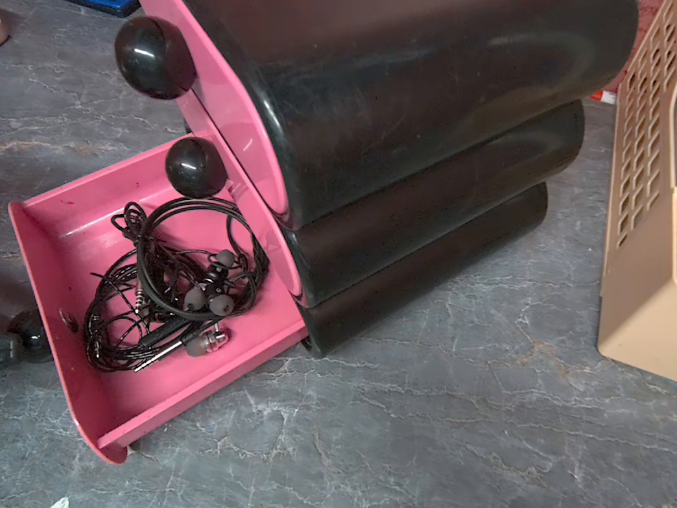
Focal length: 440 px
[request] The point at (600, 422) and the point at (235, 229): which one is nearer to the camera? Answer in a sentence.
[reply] Depth-wise, of the point at (600, 422) and the point at (235, 229), the nearer is the point at (600, 422).
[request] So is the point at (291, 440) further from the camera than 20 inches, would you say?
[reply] nope
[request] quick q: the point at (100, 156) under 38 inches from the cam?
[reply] yep
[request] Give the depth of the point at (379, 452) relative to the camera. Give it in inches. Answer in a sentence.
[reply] The distance between the lens and the point at (379, 452) is 10.0 inches.
